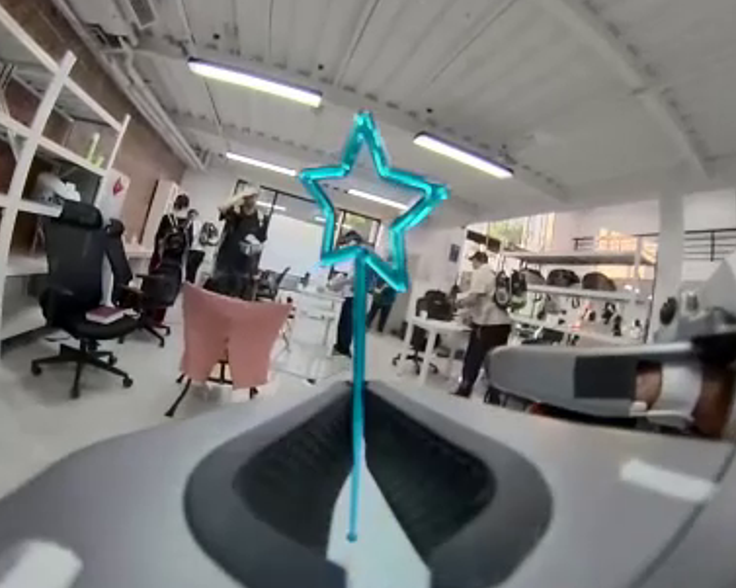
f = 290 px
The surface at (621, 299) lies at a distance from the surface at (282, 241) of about 15.3 ft.
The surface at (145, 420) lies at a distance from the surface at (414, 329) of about 11.0 ft.
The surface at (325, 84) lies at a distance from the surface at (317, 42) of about 1.8 ft.
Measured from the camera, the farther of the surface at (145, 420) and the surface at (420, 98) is the surface at (420, 98).
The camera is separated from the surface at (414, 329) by 13.6 ft.
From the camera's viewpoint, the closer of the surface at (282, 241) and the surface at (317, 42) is the surface at (317, 42).
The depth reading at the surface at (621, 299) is 8.1 ft.
